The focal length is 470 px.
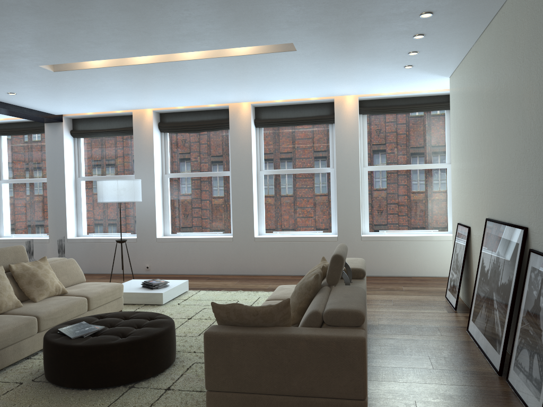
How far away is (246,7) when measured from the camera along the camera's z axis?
3.91 metres

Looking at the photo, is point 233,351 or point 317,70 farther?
point 317,70

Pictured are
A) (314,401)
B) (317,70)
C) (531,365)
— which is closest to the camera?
(314,401)

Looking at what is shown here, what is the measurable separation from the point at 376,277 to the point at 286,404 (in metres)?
5.20

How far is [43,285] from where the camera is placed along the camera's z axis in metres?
4.93

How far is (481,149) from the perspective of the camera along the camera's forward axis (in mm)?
4896

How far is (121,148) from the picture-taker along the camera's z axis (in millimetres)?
9104

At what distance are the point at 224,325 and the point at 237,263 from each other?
207 inches

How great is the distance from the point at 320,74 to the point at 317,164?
2.34 meters

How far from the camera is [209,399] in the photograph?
2.94 meters

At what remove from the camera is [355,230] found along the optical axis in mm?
7893

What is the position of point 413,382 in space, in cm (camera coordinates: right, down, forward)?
(106, 134, 351)

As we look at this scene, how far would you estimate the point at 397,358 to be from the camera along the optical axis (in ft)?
13.2

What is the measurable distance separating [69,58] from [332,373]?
4.42m

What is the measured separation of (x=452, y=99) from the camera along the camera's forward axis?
21.2ft

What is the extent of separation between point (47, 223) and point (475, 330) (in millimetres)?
8176

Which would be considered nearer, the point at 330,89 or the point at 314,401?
the point at 314,401

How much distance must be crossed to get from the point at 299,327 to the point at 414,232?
5521mm

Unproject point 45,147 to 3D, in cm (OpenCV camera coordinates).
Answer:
(-432, -108, 901)

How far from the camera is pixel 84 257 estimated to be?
891 centimetres

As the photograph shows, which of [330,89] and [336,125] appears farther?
[336,125]

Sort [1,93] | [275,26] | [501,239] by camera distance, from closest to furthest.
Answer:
[501,239]
[275,26]
[1,93]

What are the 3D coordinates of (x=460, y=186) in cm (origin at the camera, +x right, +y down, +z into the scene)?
(242, -22, 601)
